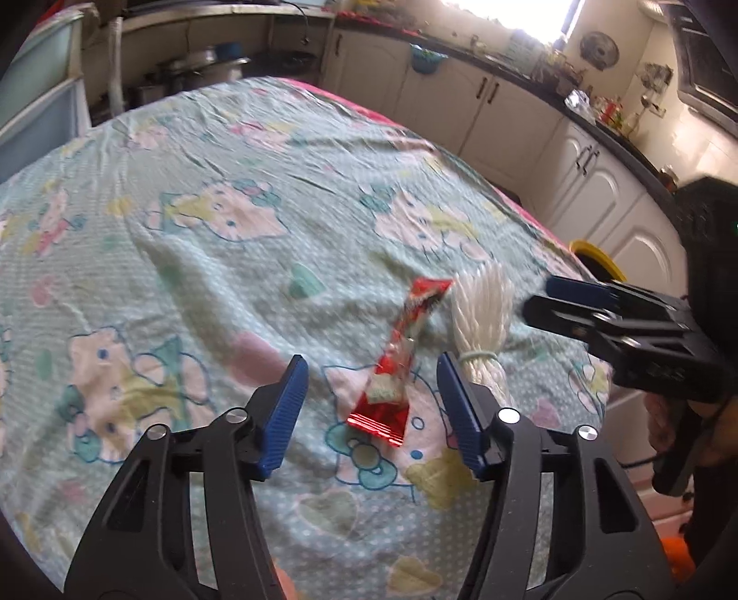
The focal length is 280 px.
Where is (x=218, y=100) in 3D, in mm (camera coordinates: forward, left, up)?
(343, 249, 322)

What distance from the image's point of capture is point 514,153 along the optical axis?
1.244 metres

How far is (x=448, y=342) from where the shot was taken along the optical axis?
183 millimetres

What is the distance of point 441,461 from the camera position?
5.35 inches

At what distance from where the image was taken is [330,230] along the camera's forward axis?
21.9cm

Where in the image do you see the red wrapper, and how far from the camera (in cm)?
[400,355], 15.7 cm

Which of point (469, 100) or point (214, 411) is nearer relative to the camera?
point (214, 411)

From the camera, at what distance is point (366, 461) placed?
0.421 ft

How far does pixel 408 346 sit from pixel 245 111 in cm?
40.3

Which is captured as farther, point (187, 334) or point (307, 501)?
point (187, 334)

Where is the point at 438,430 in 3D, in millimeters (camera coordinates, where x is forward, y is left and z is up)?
(147, -40, -78)

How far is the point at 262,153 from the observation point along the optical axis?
0.267 metres

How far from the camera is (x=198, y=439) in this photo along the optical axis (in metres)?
0.066

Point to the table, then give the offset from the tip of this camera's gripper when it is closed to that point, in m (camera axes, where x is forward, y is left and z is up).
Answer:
(193, 258), offset (0.035, 0.118, 0.059)

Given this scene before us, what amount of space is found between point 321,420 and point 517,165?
161.9 centimetres

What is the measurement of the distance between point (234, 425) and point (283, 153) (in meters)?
0.286

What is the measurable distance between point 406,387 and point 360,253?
0.105 m

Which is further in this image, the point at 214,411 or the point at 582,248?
the point at 582,248

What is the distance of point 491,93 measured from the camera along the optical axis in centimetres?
104.0
